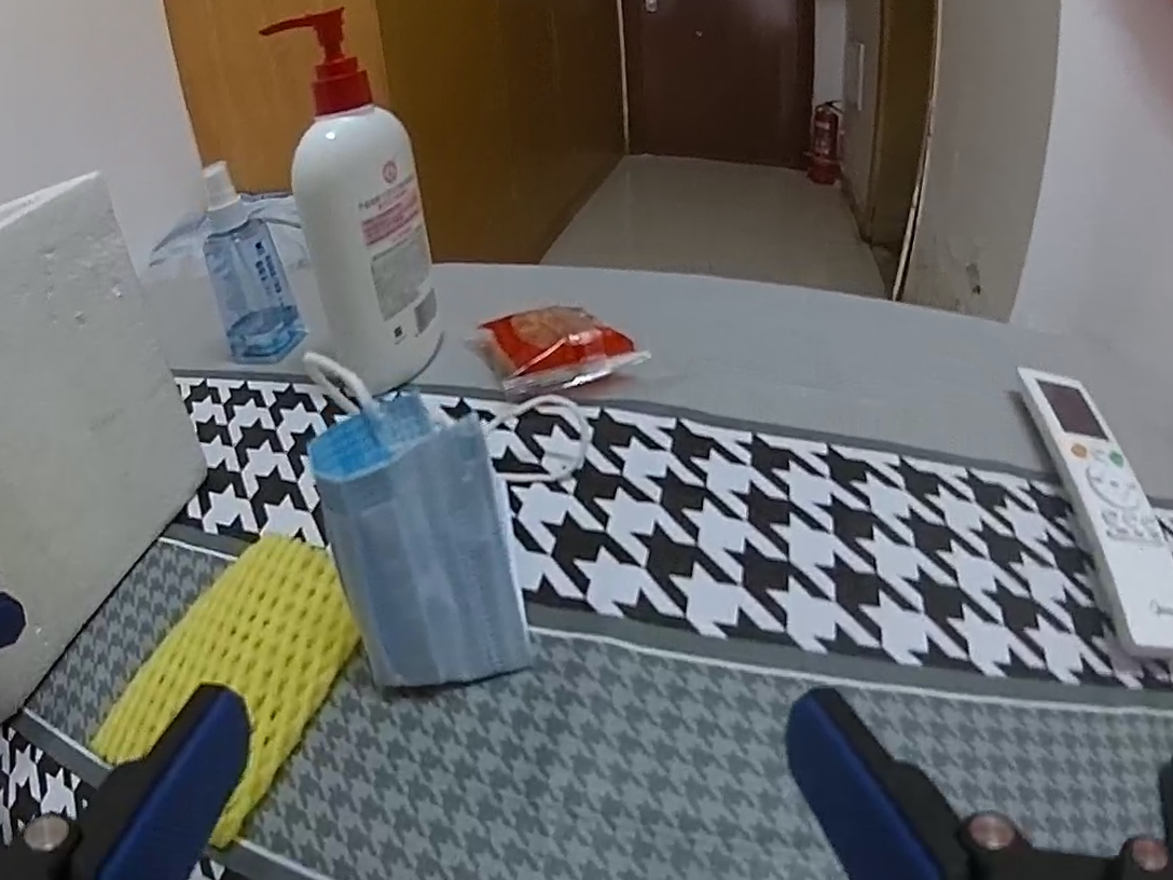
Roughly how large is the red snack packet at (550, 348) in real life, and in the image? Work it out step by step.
True size ≈ 6.7 cm
Endpoints: (492, 361), (622, 333)
Apparent size = sqrt((622 - 492)^2 + (361 - 333)^2) = 133 px
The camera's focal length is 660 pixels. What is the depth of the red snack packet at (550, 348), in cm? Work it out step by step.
Distance = focal length * true size / apparent size = 660 * 6.7 / 133 = 33.2 cm
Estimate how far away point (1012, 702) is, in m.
0.17
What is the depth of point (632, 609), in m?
0.23
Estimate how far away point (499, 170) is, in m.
1.80
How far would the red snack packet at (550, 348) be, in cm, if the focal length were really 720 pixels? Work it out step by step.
Distance = focal length * true size / apparent size = 720 * 6.7 / 133 = 36.3 cm
